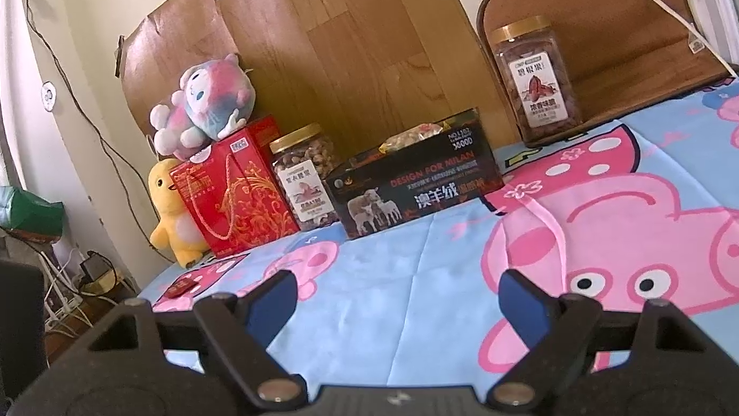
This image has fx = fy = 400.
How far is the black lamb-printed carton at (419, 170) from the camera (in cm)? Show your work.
Actual size ≈ 19.2 cm
Endpoints: (333, 202), (489, 146)
Size in the image = √((489 - 333)² + (202 - 146)²) = 166 px
Depth = focal length × actual size / size in the image = 400 × 19.2 / 166 = 46.3 cm
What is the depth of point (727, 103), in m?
0.33
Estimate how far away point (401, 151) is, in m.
0.43
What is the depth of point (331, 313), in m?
0.33
